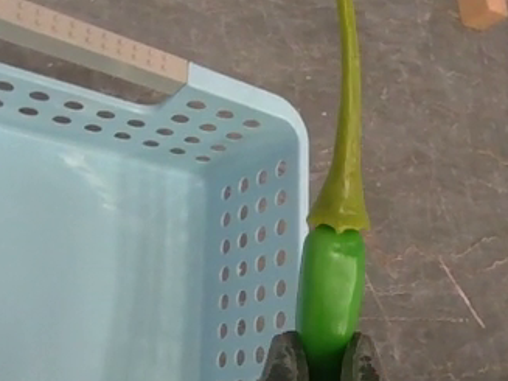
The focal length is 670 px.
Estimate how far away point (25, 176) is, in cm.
31.5
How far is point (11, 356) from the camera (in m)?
0.297
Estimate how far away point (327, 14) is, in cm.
47.6
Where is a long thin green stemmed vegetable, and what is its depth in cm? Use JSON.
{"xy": [339, 220], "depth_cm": 13.0}
